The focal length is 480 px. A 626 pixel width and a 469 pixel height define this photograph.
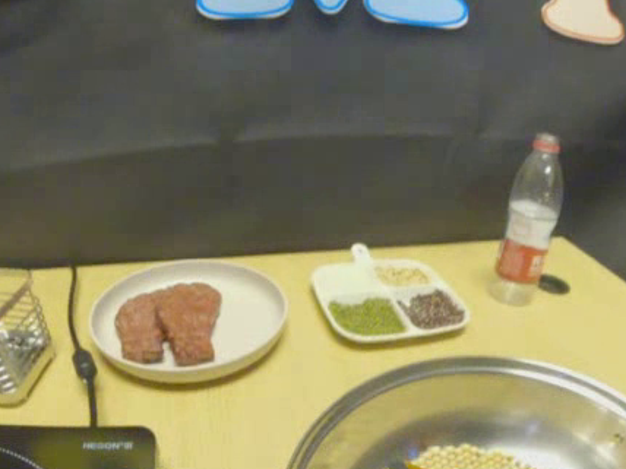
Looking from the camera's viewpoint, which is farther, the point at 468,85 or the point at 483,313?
the point at 468,85

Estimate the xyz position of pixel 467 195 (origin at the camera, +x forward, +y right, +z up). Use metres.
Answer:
(0.700, 0.241, 0.073)

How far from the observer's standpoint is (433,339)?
0.49 m

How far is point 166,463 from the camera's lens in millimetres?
319

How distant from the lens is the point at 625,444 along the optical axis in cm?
26.2

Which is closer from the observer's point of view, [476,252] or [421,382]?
[421,382]

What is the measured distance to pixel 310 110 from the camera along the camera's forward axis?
1.958 ft

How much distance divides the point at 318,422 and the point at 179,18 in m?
0.53

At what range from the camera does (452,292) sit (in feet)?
1.80

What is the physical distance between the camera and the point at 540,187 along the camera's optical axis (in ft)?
1.67

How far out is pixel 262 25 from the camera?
0.54m

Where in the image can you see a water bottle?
[527, 219]

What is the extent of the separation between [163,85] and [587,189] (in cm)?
72.2

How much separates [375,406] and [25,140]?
550 millimetres

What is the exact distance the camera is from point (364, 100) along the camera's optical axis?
606mm

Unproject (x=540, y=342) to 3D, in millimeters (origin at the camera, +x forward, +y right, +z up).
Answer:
(482, 267, -135)

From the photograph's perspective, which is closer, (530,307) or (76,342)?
(76,342)

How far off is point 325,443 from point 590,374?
1.094 ft
